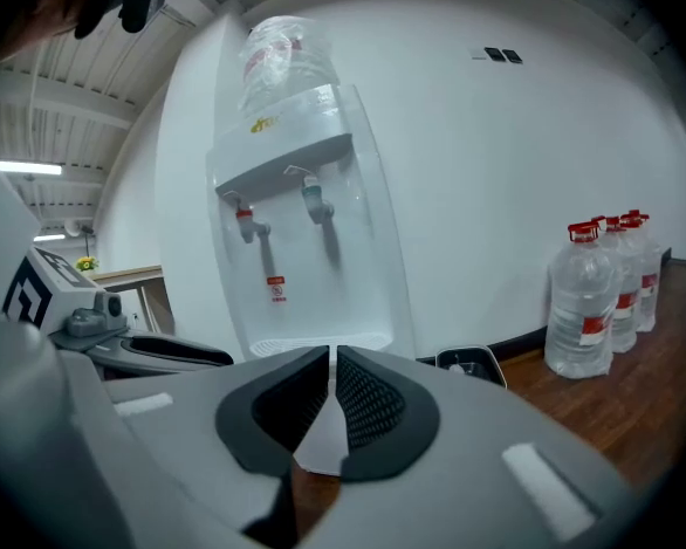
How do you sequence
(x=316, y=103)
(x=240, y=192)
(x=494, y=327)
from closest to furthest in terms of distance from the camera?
(x=316, y=103) < (x=240, y=192) < (x=494, y=327)

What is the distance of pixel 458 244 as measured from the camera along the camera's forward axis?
484mm

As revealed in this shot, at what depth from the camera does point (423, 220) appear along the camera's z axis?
488mm

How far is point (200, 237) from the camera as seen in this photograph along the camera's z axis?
0.502m

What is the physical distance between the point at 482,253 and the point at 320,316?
535 mm

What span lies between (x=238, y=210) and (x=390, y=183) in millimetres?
421

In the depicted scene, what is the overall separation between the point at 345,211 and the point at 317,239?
0.057 meters

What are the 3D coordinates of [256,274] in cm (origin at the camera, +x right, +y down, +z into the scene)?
(-14.4, 0.1, 27.8)

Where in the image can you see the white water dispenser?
[359,258]

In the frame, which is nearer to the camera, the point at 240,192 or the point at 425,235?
the point at 240,192

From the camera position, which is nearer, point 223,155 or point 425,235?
point 223,155

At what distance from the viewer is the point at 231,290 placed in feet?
0.868

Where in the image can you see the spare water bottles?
[599,301]

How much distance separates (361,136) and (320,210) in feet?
0.367

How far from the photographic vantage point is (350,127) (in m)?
0.183

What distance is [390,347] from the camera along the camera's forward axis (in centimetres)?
22.5

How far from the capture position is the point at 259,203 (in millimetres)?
256

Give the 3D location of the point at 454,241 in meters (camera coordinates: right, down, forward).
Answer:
(0.343, -0.096, 0.484)

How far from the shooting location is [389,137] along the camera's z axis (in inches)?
17.14
